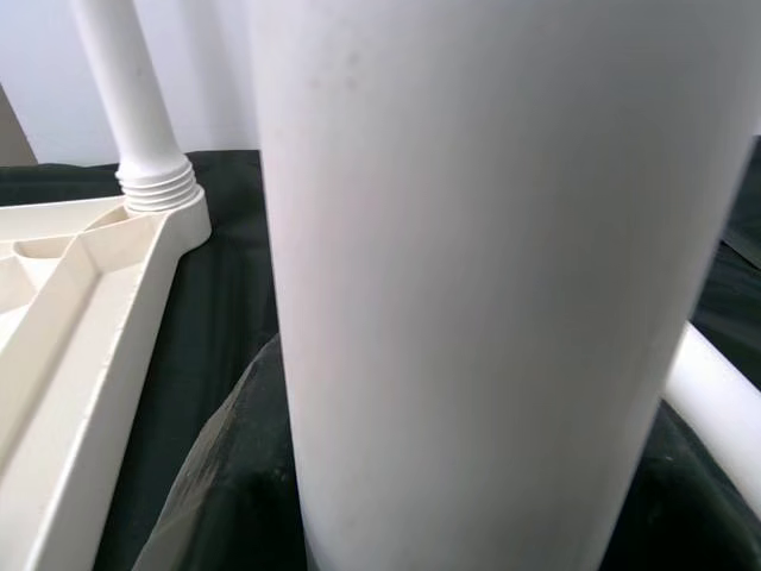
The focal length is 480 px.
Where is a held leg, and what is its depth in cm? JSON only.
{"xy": [476, 274], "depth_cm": 4.5}
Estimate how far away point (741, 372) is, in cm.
21.1
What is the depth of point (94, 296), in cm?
29.1
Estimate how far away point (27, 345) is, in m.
0.232
